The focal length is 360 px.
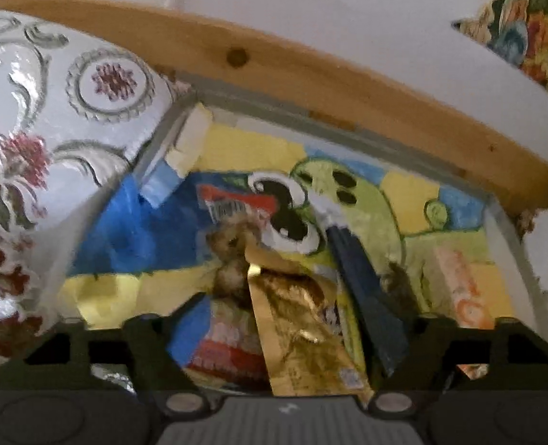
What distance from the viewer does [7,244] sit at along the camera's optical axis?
15.2cm

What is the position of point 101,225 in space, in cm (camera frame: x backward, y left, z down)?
(-17.6, 9.4, 0.2)

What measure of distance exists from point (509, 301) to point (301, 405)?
12.60 inches

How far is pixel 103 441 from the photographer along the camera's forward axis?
0.151 feet

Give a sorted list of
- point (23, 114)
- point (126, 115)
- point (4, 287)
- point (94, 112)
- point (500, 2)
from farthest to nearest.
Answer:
point (500, 2)
point (126, 115)
point (94, 112)
point (23, 114)
point (4, 287)

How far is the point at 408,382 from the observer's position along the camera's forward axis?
65 millimetres

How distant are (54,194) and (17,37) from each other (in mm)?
125

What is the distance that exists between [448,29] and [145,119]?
336mm

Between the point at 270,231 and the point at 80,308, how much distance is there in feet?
0.495

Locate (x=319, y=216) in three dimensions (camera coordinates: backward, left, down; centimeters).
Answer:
(-29.0, -3.8, -0.5)

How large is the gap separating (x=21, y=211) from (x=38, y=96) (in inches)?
3.05

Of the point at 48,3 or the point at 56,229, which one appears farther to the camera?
the point at 48,3

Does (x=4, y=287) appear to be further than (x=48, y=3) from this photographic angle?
No

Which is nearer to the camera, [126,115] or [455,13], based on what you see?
[126,115]

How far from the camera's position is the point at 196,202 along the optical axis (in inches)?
9.72

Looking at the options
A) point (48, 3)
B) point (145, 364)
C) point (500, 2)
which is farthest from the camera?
point (500, 2)

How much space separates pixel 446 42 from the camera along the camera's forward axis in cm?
33.3

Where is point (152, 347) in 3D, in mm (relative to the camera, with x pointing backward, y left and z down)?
(-82, 31, 32)

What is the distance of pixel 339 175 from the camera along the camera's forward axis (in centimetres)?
33.1

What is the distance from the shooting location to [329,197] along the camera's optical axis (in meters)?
0.310

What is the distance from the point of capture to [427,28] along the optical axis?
12.89 inches

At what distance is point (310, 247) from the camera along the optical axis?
0.261 metres

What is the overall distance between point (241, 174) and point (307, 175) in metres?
0.062
